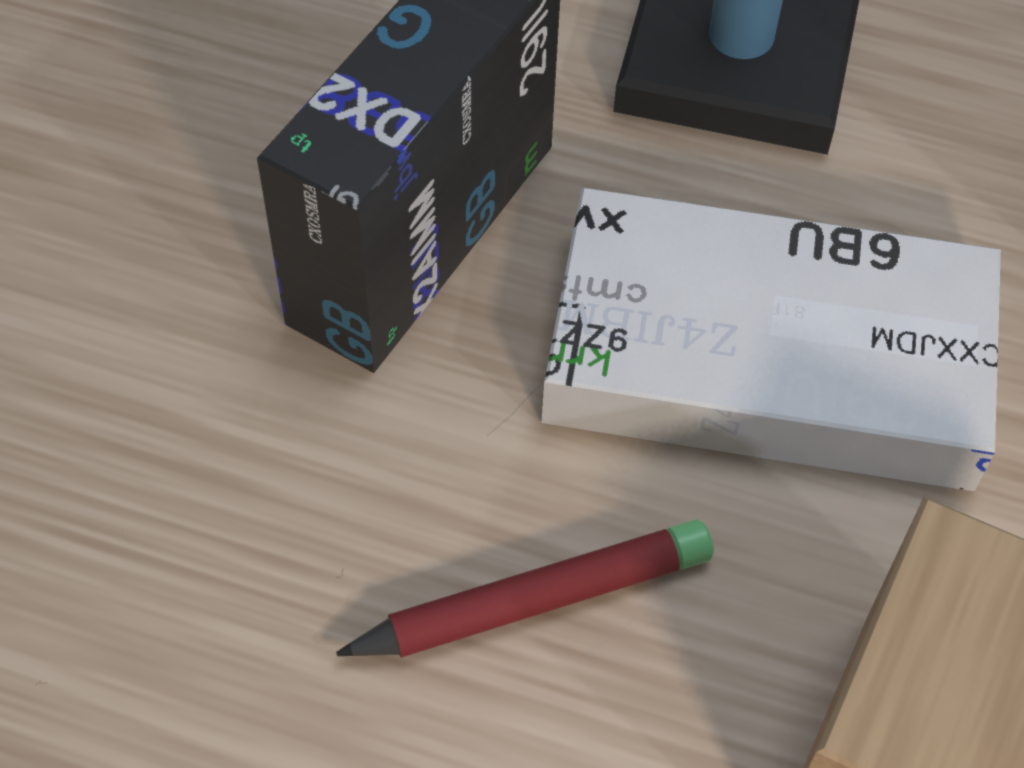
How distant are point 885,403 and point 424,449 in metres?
0.113

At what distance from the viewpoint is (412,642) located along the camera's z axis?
15.45 inches

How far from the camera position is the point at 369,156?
388mm

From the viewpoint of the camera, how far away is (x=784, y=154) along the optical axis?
18.88 inches

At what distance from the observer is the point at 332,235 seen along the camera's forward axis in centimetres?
39.6

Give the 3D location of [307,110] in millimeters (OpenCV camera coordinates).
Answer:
(-47, -62, 395)

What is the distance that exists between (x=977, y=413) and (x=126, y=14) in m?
0.266

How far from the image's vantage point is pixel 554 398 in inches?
16.58

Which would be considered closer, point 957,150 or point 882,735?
point 882,735

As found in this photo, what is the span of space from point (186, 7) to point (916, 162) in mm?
214

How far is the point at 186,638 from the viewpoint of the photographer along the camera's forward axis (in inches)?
15.79

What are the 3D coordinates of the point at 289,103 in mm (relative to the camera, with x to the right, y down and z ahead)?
(-63, -79, 486)

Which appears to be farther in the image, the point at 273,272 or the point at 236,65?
the point at 236,65

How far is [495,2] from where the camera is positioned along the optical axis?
41.3cm

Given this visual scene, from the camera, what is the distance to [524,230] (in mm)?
464

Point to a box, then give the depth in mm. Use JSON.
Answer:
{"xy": [406, 164], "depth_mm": 393}

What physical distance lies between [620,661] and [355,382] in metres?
0.099

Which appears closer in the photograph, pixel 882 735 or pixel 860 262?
pixel 882 735
